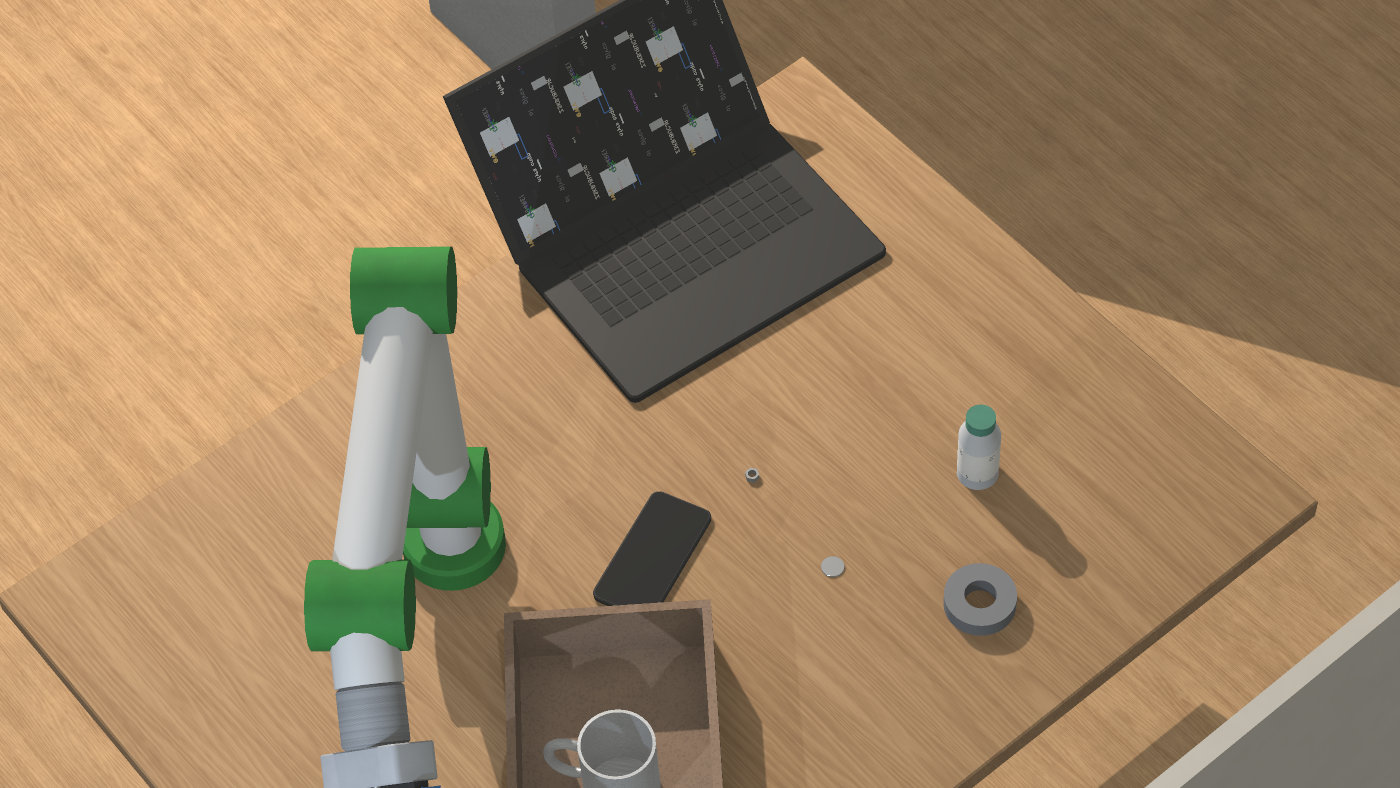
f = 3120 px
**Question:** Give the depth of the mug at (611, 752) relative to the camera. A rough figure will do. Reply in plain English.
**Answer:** From where the picture was taken, the mug at (611, 752) is about 10 feet away.

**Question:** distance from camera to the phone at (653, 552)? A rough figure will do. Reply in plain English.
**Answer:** From the lens, the phone at (653, 552) is about 10 feet away.

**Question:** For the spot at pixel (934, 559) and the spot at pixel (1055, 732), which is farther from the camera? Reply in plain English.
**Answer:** Of the spot at pixel (934, 559) and the spot at pixel (1055, 732), the one farther from the camera is the spot at pixel (1055, 732).

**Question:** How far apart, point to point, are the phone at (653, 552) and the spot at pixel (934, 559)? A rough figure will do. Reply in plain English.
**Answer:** A straight line from the phone at (653, 552) to the spot at pixel (934, 559) would be 1 foot long.

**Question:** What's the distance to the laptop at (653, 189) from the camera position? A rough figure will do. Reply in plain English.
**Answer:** The distance between the lens and the laptop at (653, 189) is 11 feet.

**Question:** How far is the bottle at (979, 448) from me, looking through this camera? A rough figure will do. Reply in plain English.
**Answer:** The camera depth at the bottle at (979, 448) is 10 feet.

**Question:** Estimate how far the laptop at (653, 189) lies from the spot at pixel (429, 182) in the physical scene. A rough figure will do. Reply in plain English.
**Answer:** Measured point to point, the spot at pixel (429, 182) and the laptop at (653, 189) are 4 feet apart.

